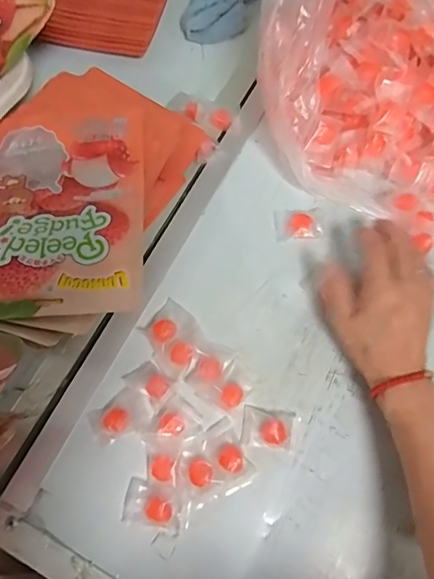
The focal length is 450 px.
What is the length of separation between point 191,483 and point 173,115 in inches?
13.90

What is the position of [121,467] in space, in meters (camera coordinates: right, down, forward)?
(-0.082, 0.152, 0.383)

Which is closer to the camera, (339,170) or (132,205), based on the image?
(132,205)

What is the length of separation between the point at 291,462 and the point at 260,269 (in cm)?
17.9

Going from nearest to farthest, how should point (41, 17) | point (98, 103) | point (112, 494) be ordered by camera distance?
point (112, 494) < point (41, 17) < point (98, 103)

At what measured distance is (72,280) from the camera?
376mm

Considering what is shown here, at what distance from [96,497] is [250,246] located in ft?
0.876

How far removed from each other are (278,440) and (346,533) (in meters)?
0.093

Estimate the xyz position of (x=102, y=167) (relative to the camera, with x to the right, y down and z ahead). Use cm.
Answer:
(-11.2, -11.9, 43.6)

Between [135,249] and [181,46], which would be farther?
[181,46]

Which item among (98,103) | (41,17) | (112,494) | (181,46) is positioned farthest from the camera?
(181,46)

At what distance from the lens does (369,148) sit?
1.431 ft

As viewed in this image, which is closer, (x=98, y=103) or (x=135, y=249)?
(x=135, y=249)

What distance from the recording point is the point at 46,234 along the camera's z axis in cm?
39.4

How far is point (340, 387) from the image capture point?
1.327 feet

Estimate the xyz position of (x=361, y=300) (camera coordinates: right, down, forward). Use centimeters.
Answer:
(12.2, 0.9, 37.7)

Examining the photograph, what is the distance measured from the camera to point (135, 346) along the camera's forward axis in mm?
416

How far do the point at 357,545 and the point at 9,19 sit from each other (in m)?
0.563

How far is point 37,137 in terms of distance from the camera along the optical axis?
17.63 inches

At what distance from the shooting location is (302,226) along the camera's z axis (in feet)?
1.452

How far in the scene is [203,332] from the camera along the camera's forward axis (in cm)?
42.4

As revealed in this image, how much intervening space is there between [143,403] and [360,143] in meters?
0.327

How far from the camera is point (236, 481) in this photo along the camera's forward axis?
37.5 cm
